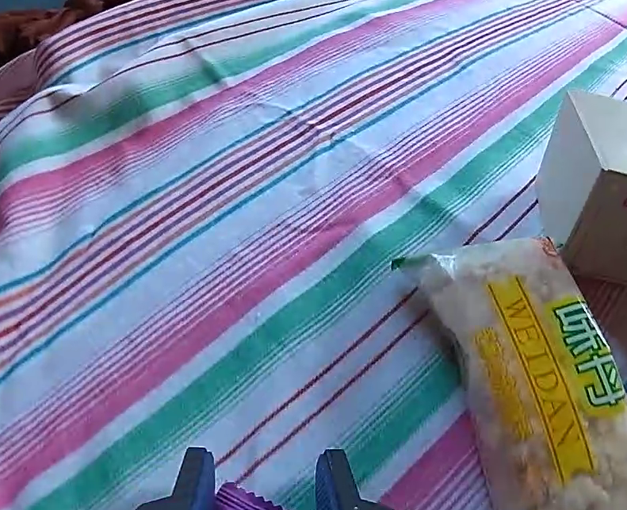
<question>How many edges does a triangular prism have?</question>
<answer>Nine edges</answer>
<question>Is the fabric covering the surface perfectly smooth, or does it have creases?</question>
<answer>The fabric has visible creases and wrinkles.</answer>
<question>Which of the spot @ (44, 26) and the striped tablecloth @ (187, 224) is at the front, depth-wise? Tell me briefly.</question>
<answer>The nearer one is the striped tablecloth.</answer>
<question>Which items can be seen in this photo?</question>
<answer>The photo shows a striped cloth, a snack bag labelled WEIDAN, part of a pale box, a purple object with a serrated edge, dark gripper fingers and a reddish-brown item in the upper left corner.</answer>
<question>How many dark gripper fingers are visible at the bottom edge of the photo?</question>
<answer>Two</answer>
<question>How far off is the spot at (67, 480) from whoever took this picture? Tell me briefly.</question>
<answer>Its depth is about 11.7cm.</answer>
